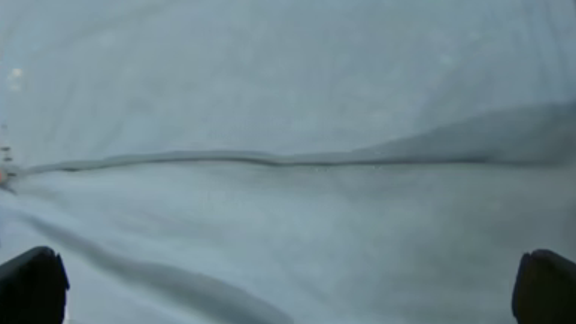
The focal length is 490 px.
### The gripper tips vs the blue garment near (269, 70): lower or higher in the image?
Lower

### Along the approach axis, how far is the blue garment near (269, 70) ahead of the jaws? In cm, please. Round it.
15 centimeters

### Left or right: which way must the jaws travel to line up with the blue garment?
Left

